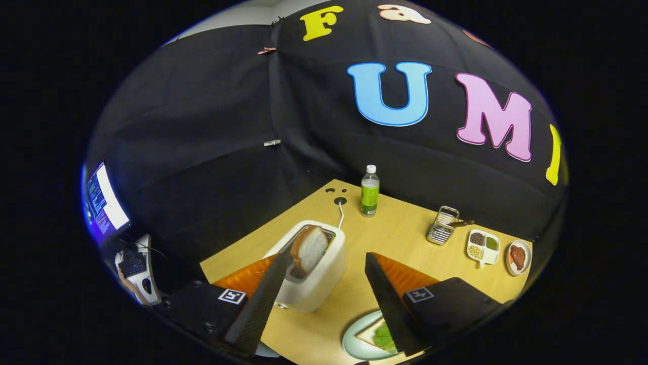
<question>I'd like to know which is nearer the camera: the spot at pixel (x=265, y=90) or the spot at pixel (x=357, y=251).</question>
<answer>the spot at pixel (x=357, y=251)</answer>
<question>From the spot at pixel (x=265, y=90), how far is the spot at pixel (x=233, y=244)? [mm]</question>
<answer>955 mm</answer>
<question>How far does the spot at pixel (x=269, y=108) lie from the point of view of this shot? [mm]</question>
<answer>855 mm</answer>
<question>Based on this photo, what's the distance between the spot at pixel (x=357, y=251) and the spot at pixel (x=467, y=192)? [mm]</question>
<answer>489 mm</answer>
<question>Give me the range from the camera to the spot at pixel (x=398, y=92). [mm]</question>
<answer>462 mm</answer>
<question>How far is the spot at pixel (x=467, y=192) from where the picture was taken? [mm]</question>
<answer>475 mm</answer>
